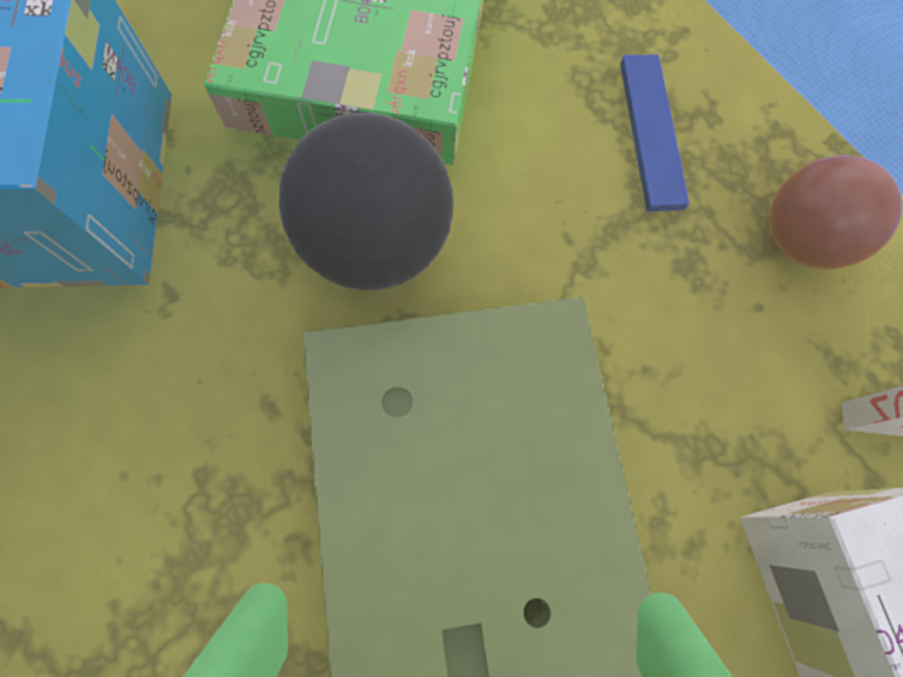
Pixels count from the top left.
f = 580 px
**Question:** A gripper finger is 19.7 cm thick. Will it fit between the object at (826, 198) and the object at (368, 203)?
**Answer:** nope

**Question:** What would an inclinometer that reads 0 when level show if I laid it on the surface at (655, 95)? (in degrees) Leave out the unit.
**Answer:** 0

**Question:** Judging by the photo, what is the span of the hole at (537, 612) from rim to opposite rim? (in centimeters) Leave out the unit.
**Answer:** 0.8

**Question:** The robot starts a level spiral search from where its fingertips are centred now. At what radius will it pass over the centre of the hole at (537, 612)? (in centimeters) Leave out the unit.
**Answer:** 2.5

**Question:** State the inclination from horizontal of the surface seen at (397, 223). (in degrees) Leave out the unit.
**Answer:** 48

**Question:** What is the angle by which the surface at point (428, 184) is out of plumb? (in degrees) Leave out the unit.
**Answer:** 43

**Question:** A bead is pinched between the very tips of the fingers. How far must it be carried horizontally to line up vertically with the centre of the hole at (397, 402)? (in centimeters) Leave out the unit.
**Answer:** 6.3

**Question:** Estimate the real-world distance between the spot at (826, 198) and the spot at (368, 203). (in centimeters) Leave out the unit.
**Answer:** 15.1

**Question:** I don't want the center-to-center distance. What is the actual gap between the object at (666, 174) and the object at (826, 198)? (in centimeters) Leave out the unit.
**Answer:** 2.8

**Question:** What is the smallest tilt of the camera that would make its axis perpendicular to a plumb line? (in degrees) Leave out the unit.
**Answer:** 73

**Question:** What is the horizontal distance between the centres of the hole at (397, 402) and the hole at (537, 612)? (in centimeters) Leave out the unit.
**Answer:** 7.6

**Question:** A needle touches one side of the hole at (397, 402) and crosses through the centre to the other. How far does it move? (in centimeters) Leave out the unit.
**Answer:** 1.0

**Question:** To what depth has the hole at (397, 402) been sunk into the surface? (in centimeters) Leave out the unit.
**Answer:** 0.4

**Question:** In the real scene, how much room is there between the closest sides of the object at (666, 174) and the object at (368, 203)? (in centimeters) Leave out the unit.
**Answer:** 8.1

